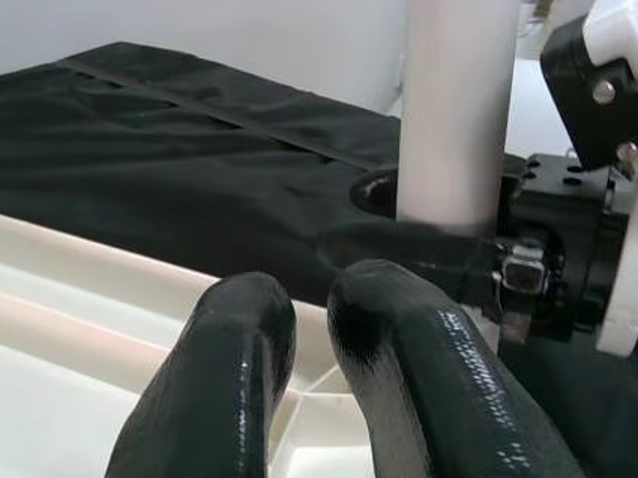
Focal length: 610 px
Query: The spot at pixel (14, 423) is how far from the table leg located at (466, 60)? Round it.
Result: 23 cm
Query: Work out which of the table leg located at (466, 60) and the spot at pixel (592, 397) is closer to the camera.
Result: the table leg located at (466, 60)
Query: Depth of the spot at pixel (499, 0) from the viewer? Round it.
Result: 20 cm
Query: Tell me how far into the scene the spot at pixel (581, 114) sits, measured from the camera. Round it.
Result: 19 cm
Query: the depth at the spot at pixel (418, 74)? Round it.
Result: 21 cm
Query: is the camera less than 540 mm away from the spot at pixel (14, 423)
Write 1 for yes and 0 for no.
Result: 1
